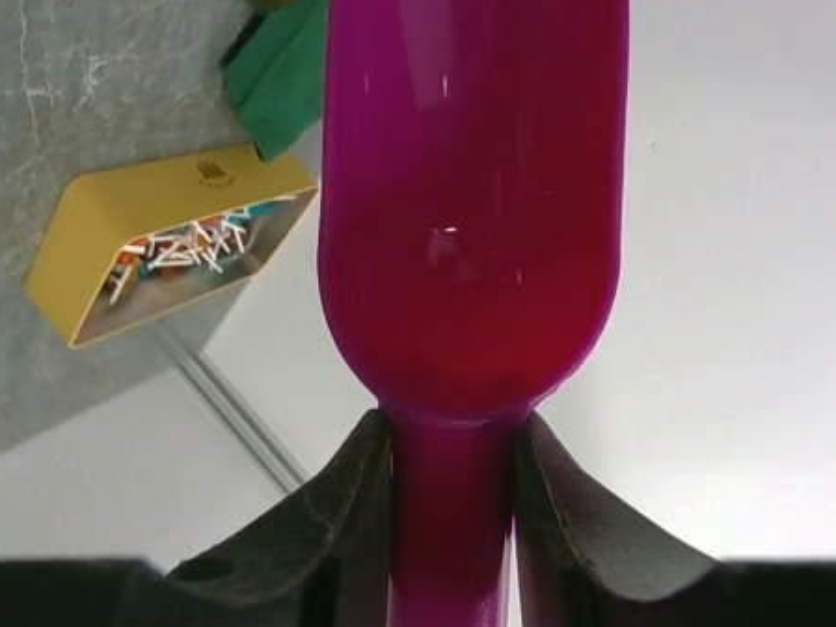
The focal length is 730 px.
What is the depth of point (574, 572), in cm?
7.0
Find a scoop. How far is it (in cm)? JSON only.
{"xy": [473, 142], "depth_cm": 11.5}
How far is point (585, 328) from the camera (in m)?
0.123
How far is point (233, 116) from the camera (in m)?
0.489
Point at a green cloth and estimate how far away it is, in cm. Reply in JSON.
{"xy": [274, 69], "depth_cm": 44.1}
